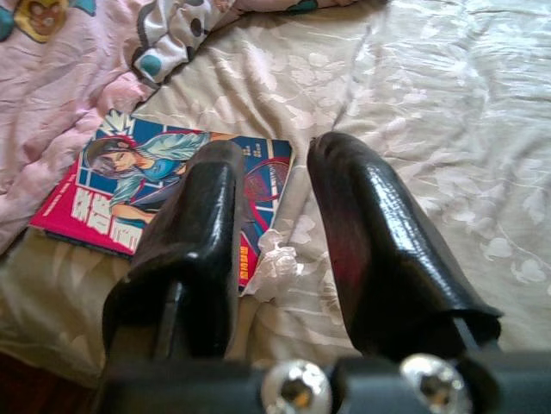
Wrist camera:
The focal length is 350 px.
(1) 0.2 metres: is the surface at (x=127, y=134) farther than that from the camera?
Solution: yes
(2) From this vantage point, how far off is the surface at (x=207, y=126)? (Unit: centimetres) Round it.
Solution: The surface at (x=207, y=126) sits about 41 centimetres away.
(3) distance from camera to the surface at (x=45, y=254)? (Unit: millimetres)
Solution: It's roughly 318 millimetres from the lens.
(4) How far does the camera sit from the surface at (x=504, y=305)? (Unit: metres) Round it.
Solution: The surface at (x=504, y=305) sits about 0.29 metres away.
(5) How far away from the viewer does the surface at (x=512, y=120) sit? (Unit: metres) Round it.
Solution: Estimated at 0.42 metres.
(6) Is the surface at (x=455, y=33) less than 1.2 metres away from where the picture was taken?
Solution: yes
